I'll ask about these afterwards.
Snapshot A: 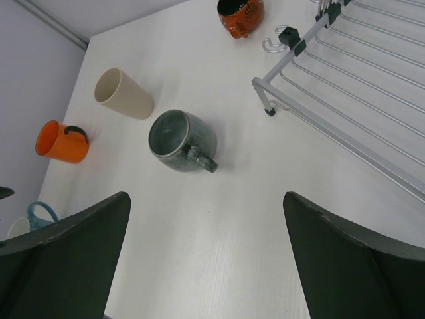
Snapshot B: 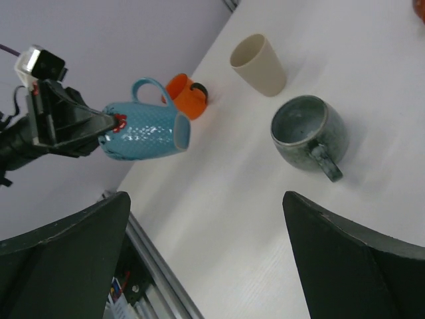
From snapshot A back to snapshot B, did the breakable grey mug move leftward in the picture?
no
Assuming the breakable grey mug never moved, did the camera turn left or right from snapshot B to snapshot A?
right
